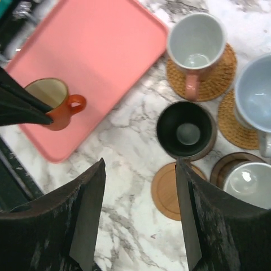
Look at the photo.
- In a straight line, how far is the pink cup located at 196,42 from the fingertips (mm)? Just the number.
= 220
- how far r the fingers from the black cup located at 187,129
Answer in mm. Just the number.
= 203
- Sideways adjustment for the grey-white cup located at 255,183 (mm)? Just the number. Positive means right.
= 145
- The grey-white cup located at 255,183 — how far ahead of the fingertips along the approach axis (mm)? Just the number.
= 57
